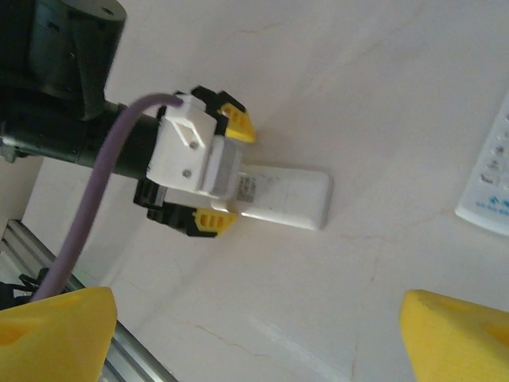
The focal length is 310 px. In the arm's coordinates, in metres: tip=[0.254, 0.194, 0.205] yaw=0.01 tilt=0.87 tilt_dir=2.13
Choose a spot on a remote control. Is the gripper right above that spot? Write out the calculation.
Remote control: at (483, 206)
Where the gripper would land: (380, 282)
Gap right in the picture ~ 0.074 m
Gap up in the picture ~ 0.051 m
Picture right, in the arm's axes = (cos(yaw), sin(yaw)) = (cos(0.01), sin(0.01)) = (1.000, 0.010)
Picture up, in the arm's axes = (-sin(yaw), cos(yaw)) = (-0.010, 1.000)
Move = gap right * picture right + gap up * picture up = 0.074 * (1.000, 0.010) + 0.051 * (-0.010, 1.000) = (0.073, 0.052) m
New position = tip + move = (0.254, 0.194) + (0.073, 0.052) = (0.327, 0.246) m
Distance to move = sqrt(0.073**2 + 0.052**2) = 0.090 m
Lined up (within 0.02 m)? 0.090 >= 0.02, so no
